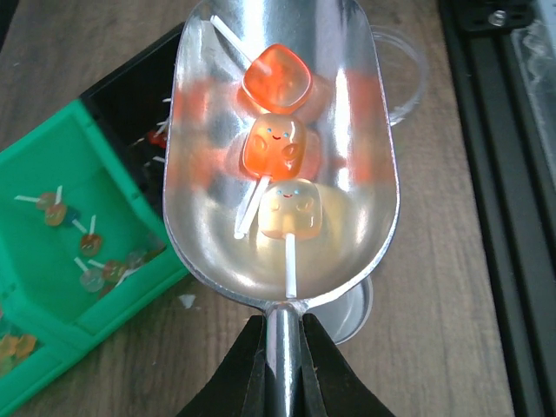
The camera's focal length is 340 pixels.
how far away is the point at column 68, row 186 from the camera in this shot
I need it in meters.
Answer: 0.350 meters
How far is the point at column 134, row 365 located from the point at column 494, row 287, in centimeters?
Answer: 31.4 centimeters
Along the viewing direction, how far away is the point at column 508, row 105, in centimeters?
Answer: 31.7 centimeters
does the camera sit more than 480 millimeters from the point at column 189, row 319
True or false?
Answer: False
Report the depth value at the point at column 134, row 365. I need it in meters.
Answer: 0.299 meters
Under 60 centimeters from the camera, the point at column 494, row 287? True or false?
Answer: True
